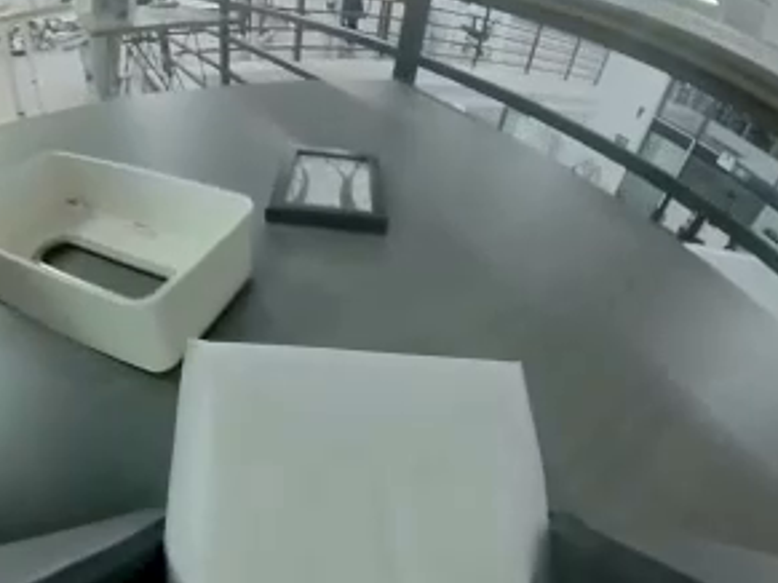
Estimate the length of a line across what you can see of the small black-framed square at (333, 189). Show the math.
Physical size ≈ 10.9 cm
Endpoints: (276, 183), (380, 194)
Size in the image = √((380 - 276)² + (194 - 183)²) = 105 px
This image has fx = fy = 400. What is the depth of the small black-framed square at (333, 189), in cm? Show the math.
Depth = focal length · physical size / size in the image = 400 · 10.9 / 105 = 41.5 cm
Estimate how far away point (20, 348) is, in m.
0.230
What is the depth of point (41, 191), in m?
0.298
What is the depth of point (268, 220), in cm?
37.2
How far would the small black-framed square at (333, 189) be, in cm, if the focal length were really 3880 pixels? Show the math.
Depth = focal length · physical size / size in the image = 3880 · 10.9 / 105 = 402.8 cm
